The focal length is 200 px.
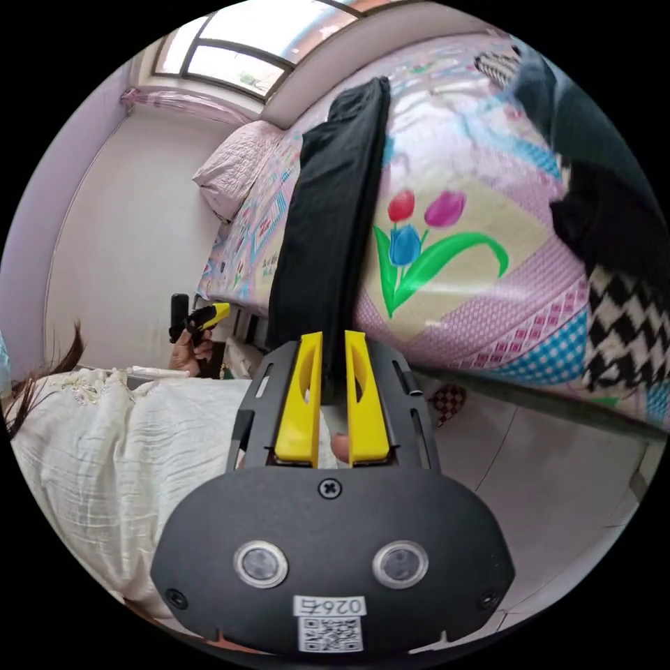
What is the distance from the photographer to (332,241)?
9.24 inches

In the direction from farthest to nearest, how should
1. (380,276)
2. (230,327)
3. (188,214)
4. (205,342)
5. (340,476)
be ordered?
(230,327), (188,214), (205,342), (380,276), (340,476)

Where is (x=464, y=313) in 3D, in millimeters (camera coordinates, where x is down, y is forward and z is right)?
(-20, 125, 94)

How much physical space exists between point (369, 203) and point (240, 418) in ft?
0.83

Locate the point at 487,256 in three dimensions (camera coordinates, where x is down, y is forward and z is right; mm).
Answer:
(-63, 113, 114)

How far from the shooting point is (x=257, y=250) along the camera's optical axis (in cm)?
52.9

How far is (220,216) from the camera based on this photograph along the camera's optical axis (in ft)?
4.87

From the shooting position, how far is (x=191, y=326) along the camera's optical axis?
0.32 meters

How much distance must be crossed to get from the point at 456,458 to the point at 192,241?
2.60 metres

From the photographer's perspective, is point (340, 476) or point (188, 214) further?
point (188, 214)

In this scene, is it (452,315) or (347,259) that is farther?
(347,259)

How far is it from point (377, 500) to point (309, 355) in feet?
0.24

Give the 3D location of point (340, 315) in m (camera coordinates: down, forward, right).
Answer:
(-0.027, 0.214, 0.006)

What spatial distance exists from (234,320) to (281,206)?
197.5cm

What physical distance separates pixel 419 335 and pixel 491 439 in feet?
2.33

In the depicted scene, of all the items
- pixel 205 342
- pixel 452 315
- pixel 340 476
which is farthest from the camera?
pixel 205 342

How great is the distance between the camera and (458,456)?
0.59 meters

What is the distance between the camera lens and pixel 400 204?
0.17 metres

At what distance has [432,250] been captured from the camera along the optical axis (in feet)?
0.49

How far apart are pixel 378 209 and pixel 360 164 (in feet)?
0.33

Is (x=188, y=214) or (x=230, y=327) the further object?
(x=230, y=327)

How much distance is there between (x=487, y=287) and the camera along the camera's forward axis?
11.3 cm

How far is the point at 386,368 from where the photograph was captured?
90 millimetres
